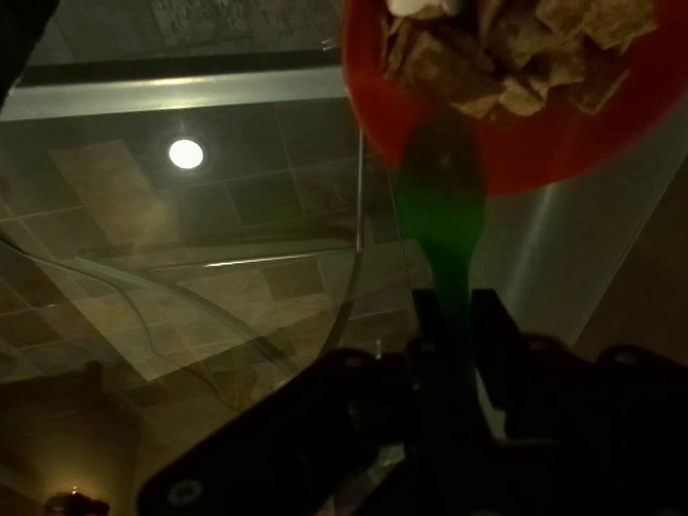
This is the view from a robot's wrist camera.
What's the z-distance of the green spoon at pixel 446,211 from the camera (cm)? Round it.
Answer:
17 cm.
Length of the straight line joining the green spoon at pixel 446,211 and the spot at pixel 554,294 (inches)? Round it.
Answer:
8 in.
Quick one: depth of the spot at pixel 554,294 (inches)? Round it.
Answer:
13 in.
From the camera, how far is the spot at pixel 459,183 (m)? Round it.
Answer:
0.17 m.
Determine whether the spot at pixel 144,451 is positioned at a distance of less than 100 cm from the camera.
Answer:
No.
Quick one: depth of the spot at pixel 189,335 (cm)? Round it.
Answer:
158 cm.
